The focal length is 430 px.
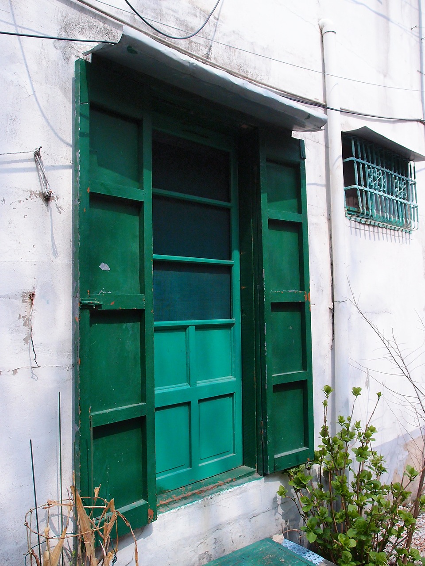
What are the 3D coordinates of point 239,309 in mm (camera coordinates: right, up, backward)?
(191, -187, -3080)

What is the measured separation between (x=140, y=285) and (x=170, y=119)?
1.13 metres

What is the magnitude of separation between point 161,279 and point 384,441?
2684 mm

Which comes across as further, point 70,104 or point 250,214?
point 250,214

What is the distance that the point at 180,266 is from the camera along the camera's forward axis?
9.18ft

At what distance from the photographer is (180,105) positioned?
2670 millimetres

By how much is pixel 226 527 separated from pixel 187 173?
7.40ft

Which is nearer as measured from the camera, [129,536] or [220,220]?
[129,536]

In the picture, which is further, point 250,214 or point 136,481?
point 250,214

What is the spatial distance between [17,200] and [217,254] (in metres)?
1.39

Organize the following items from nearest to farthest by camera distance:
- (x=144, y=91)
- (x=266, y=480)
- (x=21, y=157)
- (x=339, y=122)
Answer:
(x=21, y=157)
(x=144, y=91)
(x=266, y=480)
(x=339, y=122)

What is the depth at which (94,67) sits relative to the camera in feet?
7.25

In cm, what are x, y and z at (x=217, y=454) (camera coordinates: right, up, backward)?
(3, -115, -291)

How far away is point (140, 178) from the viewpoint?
2365 millimetres

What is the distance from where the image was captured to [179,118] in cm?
277

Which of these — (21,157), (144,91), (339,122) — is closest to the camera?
(21,157)

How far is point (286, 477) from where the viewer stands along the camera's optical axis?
9.95 ft

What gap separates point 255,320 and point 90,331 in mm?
1241

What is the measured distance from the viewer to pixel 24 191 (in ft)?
6.62

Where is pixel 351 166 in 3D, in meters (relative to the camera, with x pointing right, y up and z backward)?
(1.28, 1.07, -3.99)

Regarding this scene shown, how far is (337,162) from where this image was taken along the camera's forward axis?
3570 millimetres

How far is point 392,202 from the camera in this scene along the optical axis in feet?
13.9

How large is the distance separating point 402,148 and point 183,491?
3.57 meters
